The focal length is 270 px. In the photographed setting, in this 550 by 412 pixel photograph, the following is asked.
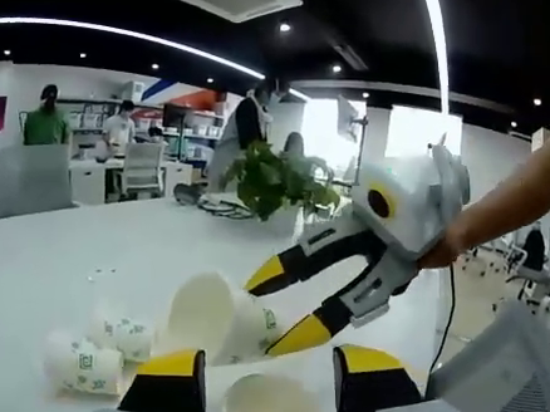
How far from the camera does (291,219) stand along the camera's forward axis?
3.028ft

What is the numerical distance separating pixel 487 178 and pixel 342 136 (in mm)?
4067

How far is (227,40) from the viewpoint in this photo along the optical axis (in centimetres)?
393.3

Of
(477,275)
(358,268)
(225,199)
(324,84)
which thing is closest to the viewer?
(358,268)

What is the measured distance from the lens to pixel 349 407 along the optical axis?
5.9cm

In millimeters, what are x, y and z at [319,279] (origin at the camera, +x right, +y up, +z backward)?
(107, -173, -608)

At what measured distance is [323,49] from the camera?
13.138ft

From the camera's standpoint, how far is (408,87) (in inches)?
170.34

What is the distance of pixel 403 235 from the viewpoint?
17.4cm

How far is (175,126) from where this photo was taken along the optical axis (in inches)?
154.68

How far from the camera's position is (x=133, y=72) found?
14.775ft

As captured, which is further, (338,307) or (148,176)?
(148,176)

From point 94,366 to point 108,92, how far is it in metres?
5.75

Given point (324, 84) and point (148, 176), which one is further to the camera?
point (324, 84)

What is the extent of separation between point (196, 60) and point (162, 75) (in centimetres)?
81.5

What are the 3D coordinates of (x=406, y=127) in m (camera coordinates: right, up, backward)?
(2.836, 1.736, -5.093)

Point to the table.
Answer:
(23,278)

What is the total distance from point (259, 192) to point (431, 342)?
25.69 inches
